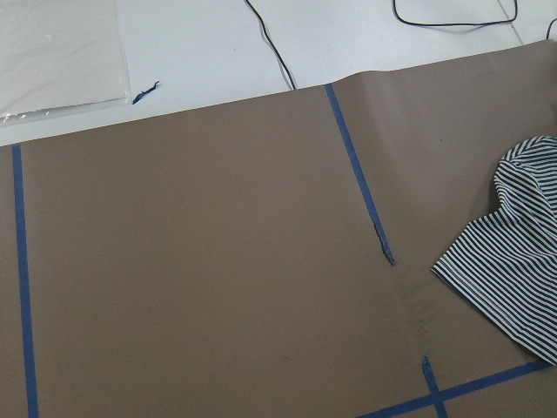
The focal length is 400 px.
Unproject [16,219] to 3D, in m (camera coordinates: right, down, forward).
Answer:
(-0.300, 0.009, 0.463)

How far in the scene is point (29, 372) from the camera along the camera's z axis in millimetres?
412

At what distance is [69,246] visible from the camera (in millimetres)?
455

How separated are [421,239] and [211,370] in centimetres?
28.0

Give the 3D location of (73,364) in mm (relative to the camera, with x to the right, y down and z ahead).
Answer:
(-212, 158, 417)

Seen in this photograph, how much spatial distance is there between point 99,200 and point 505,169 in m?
0.497

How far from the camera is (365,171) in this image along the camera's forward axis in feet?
1.654

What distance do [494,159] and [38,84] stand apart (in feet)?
2.227

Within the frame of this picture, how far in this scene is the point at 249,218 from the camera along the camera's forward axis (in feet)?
1.565

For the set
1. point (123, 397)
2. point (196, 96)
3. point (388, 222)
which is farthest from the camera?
point (196, 96)

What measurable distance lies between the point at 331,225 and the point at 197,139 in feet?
0.645

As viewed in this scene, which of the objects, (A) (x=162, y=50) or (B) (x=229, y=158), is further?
(A) (x=162, y=50)

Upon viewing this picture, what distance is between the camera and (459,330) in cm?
44.8

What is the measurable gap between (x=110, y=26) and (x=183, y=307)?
510 millimetres

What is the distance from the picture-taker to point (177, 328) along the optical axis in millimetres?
433

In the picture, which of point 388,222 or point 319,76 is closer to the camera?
point 388,222

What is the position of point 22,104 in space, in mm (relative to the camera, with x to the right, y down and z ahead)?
(-396, -165, 622)

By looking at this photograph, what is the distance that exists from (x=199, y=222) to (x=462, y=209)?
318 mm

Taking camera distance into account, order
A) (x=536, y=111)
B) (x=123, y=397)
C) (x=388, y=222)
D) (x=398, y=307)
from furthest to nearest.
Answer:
1. (x=536, y=111)
2. (x=388, y=222)
3. (x=398, y=307)
4. (x=123, y=397)

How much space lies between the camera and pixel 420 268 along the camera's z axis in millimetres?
468

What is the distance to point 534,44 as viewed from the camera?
0.581m

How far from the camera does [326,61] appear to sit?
0.682 metres

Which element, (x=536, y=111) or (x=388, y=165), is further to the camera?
(x=536, y=111)
